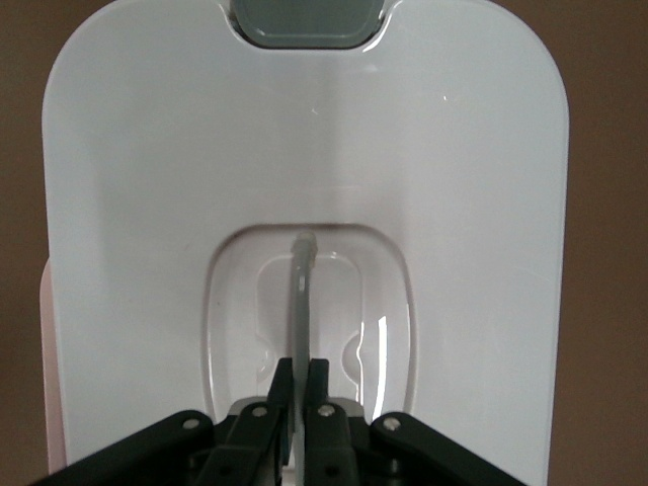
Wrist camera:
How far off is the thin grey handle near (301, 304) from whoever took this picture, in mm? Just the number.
163

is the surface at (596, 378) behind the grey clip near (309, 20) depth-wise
Yes

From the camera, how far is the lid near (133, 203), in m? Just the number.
0.168

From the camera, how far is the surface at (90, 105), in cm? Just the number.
16.1

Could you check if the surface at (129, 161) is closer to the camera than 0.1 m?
No

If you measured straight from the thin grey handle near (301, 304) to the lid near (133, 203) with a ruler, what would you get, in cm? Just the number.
8.5

